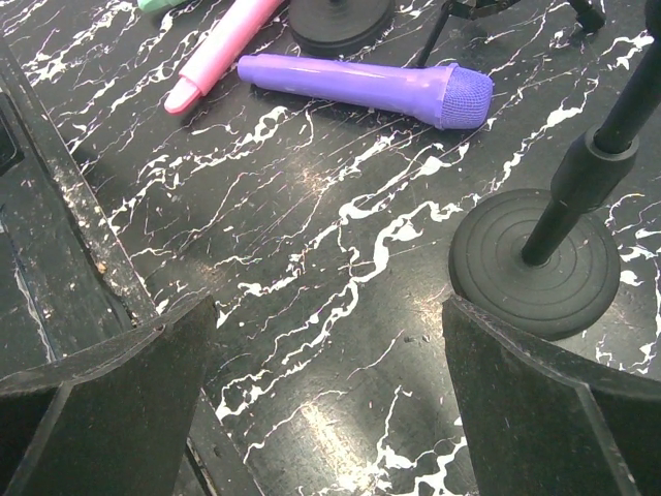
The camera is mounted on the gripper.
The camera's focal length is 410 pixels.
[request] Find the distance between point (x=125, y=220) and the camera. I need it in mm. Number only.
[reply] 385
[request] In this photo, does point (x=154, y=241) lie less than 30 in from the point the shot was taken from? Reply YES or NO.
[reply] YES
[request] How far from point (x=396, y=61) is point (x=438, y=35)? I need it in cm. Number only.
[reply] 4.5
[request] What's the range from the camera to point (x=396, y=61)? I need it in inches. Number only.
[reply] 14.9
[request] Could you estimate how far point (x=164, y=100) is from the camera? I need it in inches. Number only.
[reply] 16.9
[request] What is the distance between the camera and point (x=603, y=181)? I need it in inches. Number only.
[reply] 6.4
